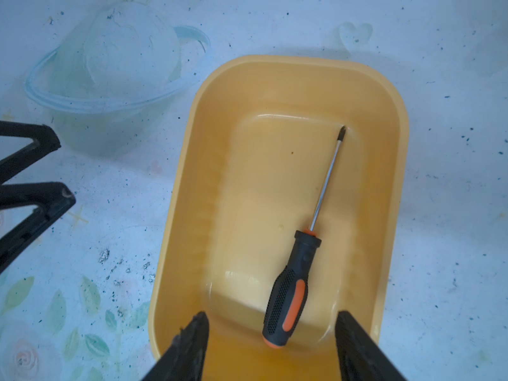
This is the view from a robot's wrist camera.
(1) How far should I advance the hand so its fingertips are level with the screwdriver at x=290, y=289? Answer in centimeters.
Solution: 7.0 centimeters
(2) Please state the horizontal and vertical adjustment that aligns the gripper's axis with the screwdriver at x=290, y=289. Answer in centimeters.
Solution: Right by 1.6 centimeters and down by 6.2 centimeters
